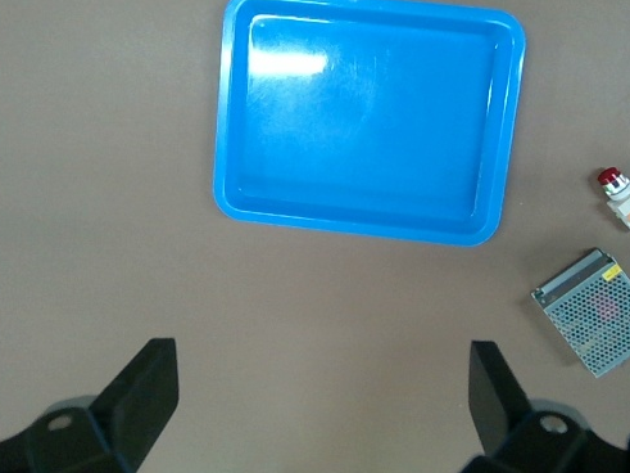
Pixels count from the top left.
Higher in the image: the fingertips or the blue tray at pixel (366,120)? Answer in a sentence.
The blue tray at pixel (366,120) is higher in the image.

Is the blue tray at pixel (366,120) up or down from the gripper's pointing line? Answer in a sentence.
For pointing at the blue tray at pixel (366,120), the required vertical shift in the gripper's frame is up.

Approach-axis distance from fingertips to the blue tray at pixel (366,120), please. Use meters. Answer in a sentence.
The axial distance from the jaws to the blue tray at pixel (366,120) is 0.434 meters.

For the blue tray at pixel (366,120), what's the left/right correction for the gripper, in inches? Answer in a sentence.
To be in line with the blue tray at pixel (366,120), the fingertips should slide 0.9 inches right.

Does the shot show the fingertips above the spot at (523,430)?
Yes.

